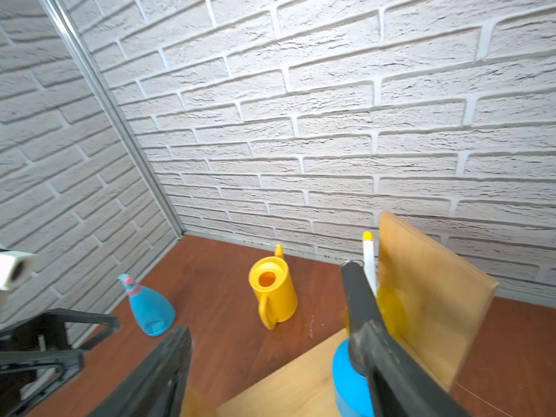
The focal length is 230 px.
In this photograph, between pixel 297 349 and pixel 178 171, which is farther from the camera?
pixel 178 171

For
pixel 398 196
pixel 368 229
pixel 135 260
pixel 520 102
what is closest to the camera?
pixel 520 102

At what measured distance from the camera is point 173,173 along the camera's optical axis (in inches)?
32.71

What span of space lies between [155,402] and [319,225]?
2.074 feet

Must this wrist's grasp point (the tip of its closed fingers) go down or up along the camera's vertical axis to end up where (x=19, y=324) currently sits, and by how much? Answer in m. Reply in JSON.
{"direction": "down", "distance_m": 0.061}

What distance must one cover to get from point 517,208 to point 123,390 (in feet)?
2.036

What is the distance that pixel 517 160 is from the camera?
399 millimetres

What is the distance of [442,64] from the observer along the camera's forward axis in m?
0.370

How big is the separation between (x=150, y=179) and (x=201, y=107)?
0.416 m

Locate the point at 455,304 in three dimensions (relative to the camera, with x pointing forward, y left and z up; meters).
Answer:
(0.281, -0.213, -0.107)

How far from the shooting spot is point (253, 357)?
0.539 m

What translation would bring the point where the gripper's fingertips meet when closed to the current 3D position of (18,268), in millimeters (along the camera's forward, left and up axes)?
(144, 266, -8)

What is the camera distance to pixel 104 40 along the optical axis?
2.028ft

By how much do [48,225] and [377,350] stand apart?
874mm

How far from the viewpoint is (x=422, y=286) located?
32.4 centimetres

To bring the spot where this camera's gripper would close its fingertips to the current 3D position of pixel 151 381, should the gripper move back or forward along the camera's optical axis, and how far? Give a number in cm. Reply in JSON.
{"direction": "back", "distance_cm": 2.8}

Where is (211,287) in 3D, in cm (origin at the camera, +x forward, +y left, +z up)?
(72.8, 20.8, -22.7)

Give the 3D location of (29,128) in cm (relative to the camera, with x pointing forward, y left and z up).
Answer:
(59.7, 64.0, 19.3)

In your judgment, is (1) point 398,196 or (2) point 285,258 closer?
(1) point 398,196

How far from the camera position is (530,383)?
39.7cm

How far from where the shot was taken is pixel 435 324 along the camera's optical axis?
32.9 cm

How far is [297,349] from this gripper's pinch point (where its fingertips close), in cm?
50.3

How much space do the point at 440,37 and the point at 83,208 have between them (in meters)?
0.951

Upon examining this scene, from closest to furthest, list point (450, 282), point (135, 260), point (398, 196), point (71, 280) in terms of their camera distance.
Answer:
point (450, 282) → point (398, 196) → point (71, 280) → point (135, 260)

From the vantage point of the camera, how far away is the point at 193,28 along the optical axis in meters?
0.499

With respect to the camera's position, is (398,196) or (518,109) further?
(398,196)

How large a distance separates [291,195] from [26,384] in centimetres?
55.1
